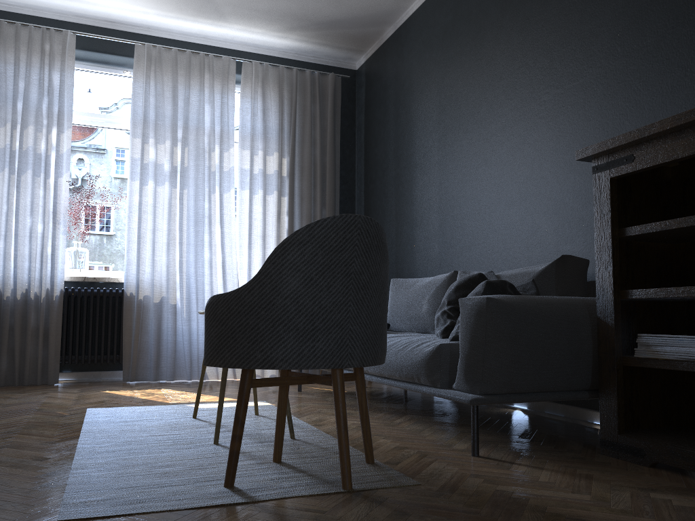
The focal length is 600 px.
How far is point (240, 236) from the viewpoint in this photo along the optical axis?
16.9ft

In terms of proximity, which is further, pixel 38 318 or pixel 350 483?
pixel 38 318

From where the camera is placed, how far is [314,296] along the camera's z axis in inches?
68.8

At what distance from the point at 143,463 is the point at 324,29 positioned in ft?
13.7

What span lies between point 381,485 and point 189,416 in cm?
158

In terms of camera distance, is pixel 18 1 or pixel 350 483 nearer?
pixel 350 483

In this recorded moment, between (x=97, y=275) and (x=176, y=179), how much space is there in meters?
1.06

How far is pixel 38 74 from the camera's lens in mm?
4690

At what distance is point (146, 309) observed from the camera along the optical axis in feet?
15.9

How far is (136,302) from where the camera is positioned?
4.78 m

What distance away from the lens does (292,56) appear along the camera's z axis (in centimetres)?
565

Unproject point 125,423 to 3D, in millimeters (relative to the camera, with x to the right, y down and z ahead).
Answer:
(-1050, 728, 2852)

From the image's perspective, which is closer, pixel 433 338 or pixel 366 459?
pixel 366 459

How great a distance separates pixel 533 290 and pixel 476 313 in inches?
22.9

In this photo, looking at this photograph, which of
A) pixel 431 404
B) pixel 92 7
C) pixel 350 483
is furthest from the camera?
pixel 92 7

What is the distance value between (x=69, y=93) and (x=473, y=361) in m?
4.07

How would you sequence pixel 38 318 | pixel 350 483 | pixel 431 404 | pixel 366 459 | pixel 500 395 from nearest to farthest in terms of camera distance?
pixel 350 483, pixel 366 459, pixel 500 395, pixel 431 404, pixel 38 318

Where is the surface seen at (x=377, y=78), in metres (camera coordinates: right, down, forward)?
(0.27, -1.73, 5.41)

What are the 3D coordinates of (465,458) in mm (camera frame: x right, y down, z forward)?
(428, 684, 2186)

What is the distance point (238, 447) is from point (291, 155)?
12.8ft

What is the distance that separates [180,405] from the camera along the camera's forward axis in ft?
11.4

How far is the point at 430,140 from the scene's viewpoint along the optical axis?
4455 mm

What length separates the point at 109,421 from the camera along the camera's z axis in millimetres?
2904
